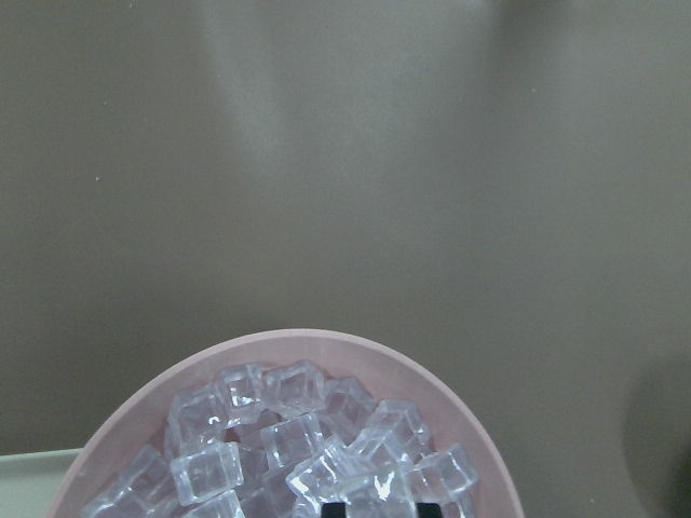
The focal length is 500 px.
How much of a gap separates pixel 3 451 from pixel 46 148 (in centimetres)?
18.6

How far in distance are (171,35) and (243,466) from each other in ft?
1.02

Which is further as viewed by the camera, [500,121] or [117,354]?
[500,121]

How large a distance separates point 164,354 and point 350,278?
128 millimetres

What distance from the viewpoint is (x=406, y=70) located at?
0.42 metres

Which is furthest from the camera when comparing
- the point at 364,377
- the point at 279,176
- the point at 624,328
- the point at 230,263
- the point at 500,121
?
the point at 500,121

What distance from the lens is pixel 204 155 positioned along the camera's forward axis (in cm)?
35.0

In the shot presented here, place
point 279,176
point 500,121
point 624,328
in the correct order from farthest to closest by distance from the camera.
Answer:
point 500,121 → point 624,328 → point 279,176

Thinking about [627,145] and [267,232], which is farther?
[627,145]

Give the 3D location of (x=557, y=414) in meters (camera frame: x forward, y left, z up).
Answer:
(0.349, -0.147, -0.106)

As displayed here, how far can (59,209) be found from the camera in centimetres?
31.6

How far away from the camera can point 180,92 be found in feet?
1.19

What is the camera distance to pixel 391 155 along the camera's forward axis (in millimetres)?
386

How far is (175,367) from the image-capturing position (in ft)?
0.67

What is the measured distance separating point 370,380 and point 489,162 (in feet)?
0.76

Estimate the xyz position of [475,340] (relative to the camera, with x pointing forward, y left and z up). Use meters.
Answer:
(0.353, -0.091, -0.055)

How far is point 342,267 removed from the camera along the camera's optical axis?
0.35 m

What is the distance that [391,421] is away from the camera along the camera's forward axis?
0.821ft

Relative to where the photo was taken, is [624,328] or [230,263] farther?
[624,328]

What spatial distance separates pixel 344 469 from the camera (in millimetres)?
235

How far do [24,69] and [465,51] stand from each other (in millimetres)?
342

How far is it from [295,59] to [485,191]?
0.595 ft

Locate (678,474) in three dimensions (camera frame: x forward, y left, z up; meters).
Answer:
(0.355, -0.237, -0.152)
